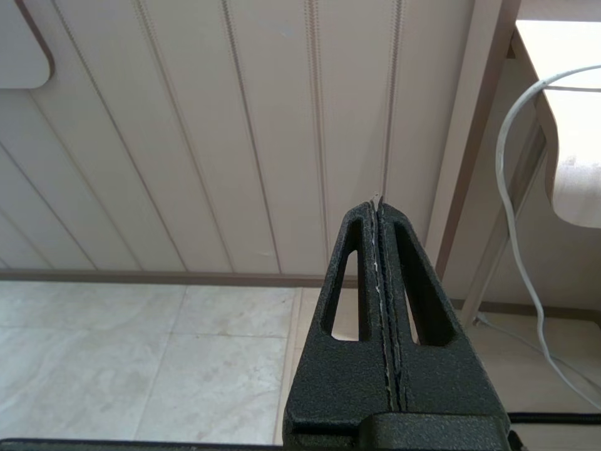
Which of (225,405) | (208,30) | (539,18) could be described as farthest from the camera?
(225,405)

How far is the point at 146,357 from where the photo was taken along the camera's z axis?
89.5cm

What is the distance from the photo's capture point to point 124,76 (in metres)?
0.65

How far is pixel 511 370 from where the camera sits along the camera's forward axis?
851 mm

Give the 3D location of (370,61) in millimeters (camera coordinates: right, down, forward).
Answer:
(105, -241, 592)

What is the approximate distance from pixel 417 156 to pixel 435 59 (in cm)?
17.4

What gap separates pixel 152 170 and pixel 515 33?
2.081 feet

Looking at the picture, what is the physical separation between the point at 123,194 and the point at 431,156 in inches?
23.39

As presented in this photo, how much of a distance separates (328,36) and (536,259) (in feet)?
2.01

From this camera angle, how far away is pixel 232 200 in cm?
81.9

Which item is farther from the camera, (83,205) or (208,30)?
(83,205)

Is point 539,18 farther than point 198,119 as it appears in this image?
No

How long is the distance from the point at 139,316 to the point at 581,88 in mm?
939

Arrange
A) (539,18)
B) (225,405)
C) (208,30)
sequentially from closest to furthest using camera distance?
(539,18)
(208,30)
(225,405)

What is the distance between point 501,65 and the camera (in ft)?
1.33

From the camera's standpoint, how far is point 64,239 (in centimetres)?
94.2

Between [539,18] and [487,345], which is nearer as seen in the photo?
[539,18]

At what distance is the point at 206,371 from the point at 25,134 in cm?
55.3

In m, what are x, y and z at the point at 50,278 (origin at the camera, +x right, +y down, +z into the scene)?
(-0.608, 0.130, 1.045)

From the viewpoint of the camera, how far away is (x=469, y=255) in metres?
0.83

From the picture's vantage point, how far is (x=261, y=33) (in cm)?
58.2

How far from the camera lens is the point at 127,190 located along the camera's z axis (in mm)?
821

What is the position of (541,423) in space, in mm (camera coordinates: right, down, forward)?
(495, 408, 778)
